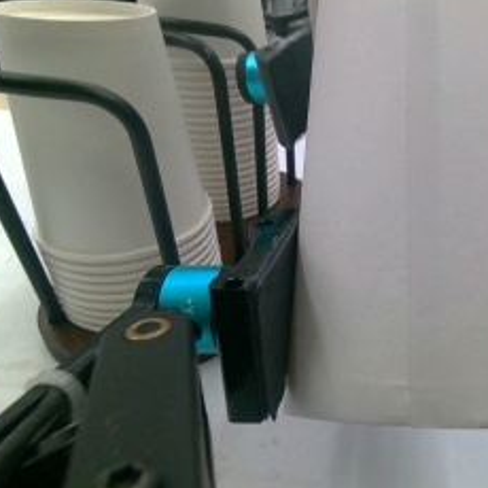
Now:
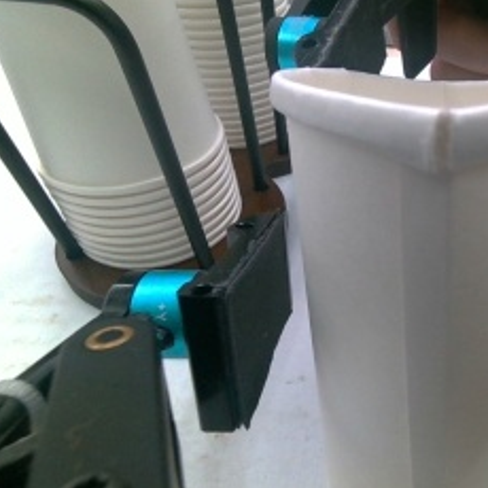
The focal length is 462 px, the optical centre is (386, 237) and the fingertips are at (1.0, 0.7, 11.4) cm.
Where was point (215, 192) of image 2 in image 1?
[201, 260]
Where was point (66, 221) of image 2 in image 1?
[54, 286]
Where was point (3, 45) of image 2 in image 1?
[25, 131]
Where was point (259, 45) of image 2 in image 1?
[248, 131]
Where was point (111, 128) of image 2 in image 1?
[112, 202]
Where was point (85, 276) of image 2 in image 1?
[66, 341]
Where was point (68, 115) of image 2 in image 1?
[74, 190]
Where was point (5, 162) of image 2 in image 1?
[5, 228]
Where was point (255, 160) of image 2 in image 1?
[238, 232]
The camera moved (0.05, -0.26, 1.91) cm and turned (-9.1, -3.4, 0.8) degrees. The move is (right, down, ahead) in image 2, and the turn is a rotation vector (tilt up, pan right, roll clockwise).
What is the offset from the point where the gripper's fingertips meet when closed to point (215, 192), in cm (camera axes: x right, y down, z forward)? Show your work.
Match in image 1: (201, 260)
Lens distortion: small
With the camera's turn undone = (201, 260) rotated by (9.1, 3.4, -0.8) degrees = (231, 189)
Parallax in x = 231 - 215 = 16 px
Pixels from centre = 231 - 386 = -155 px
Depth = (focal length * move right - pixels from centre * move ahead) / parallax = (462 * 0.05 - (-155) * 1.91) / 16 = (23.1 - (-296.05)) / 16 = 319.15 / 16 = 19.9 cm
Right of the camera = (x - centre x) * depth / focal length = (215 - 386) * 19.9 / 462 = -7.4 cm
Down from the camera = (y - centre y) * depth / focal length = (192 - 237) * 19.9 / 462 = -1.9 cm
Offset = (right, down, depth) - fingertips = (-7.4, -1.9, 19.9) - (1.0, 0.7, 11.4) = (-8.4, -2.6, 8.5) cm
Between the fingers? no
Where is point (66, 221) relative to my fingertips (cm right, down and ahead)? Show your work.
Match in image 1: (54, 286)
Lens distortion: small
With the camera's turn undone = (54, 286) rotated by (9.1, 3.4, -0.8) degrees = (96, 216)
Parallax in x = 96 - 66 = 30 px
Pixels from centre = 96 - 386 = -290 px
Depth = (focal length * move right - pixels from centre * move ahead) / parallax = (462 * 0.05 - (-290) * 1.91) / 30 = (23.1 - (-553.9)) / 30 = 577 / 30 = 19.2 cm
Right of the camera = (x - centre x) * depth / focal length = (66 - 386) * 19.2 / 462 = -13.3 cm
Down from the camera = (y - centre y) * depth / focal length = (221 - 237) * 19.2 / 462 = -0.7 cm
Offset = (right, down, depth) - fingertips = (-13.3, -0.7, 19.2) - (1.0, 0.7, 11.4) = (-14.3, -1.4, 7.8) cm
Between the fingers? no
